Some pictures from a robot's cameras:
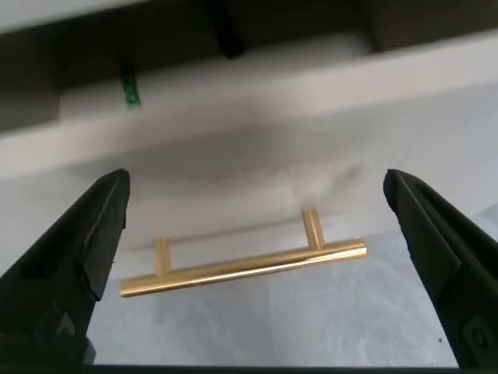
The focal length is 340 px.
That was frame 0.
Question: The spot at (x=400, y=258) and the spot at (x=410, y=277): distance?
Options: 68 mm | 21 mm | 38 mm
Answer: 38 mm

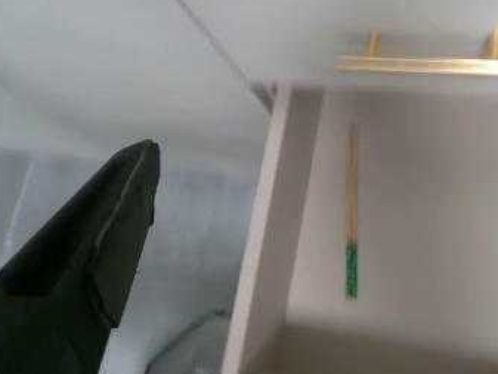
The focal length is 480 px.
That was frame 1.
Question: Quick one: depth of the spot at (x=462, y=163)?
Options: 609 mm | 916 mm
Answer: 609 mm

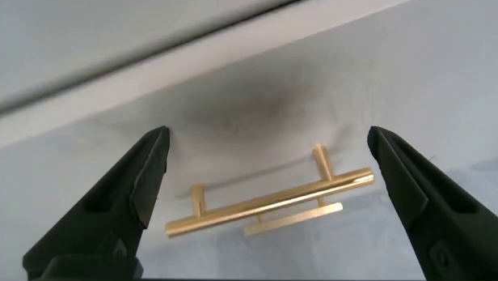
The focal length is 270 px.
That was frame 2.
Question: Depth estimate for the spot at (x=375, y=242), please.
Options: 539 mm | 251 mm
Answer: 539 mm

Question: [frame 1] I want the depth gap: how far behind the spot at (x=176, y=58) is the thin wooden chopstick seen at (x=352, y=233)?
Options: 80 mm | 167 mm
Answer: 167 mm

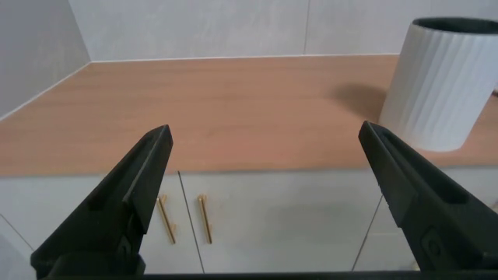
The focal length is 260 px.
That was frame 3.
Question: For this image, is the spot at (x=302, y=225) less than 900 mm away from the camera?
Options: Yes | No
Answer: Yes

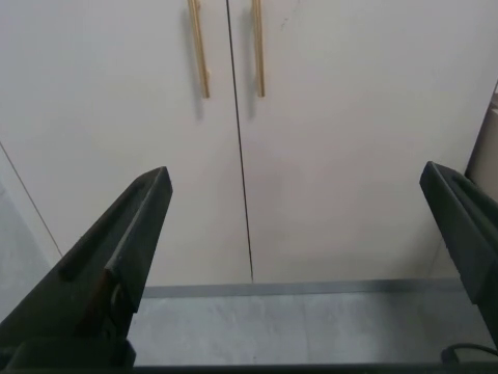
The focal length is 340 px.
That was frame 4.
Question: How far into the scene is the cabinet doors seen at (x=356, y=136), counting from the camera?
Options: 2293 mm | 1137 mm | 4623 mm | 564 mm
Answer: 564 mm

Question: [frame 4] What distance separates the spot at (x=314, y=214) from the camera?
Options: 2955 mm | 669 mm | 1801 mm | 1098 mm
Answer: 669 mm

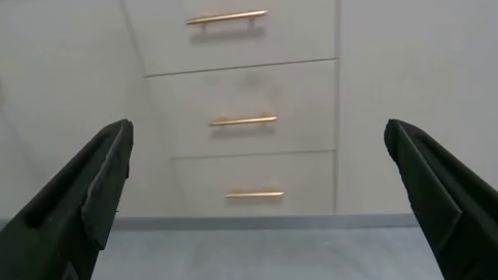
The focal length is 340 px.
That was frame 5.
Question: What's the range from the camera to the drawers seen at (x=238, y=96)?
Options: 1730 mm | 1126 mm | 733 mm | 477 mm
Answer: 733 mm

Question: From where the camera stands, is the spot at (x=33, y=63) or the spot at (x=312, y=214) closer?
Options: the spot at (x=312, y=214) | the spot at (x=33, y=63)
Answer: the spot at (x=33, y=63)

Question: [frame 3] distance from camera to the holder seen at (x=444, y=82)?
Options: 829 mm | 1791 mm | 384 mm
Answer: 384 mm

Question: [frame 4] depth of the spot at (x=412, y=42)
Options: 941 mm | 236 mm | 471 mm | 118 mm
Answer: 471 mm

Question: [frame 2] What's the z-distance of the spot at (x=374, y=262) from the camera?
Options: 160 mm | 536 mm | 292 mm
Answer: 536 mm

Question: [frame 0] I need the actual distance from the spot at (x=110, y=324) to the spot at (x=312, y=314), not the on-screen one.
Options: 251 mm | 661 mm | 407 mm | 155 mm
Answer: 407 mm

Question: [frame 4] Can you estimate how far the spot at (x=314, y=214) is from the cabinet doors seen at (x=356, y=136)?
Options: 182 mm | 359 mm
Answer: 182 mm

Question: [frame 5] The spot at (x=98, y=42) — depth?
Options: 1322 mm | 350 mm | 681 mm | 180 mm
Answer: 681 mm

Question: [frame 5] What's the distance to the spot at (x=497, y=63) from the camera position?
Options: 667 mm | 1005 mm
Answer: 667 mm

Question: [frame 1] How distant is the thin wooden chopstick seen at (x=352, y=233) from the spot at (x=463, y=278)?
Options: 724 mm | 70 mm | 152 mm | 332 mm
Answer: 152 mm

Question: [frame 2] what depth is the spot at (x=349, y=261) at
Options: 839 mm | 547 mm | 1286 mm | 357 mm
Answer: 547 mm

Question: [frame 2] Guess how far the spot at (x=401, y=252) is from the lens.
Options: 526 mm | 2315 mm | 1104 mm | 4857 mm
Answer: 526 mm

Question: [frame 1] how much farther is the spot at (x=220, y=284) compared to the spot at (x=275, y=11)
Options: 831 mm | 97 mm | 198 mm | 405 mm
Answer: 831 mm

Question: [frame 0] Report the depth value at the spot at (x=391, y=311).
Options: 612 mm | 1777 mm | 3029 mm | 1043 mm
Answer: 612 mm

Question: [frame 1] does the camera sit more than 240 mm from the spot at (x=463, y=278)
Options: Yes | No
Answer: Yes

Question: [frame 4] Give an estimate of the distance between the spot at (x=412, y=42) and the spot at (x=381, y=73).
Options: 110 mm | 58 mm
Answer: 58 mm

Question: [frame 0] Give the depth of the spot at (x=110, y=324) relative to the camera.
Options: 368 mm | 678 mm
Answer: 678 mm

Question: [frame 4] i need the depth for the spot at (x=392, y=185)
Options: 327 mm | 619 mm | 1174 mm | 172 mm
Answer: 619 mm

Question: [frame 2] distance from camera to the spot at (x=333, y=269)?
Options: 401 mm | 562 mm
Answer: 562 mm

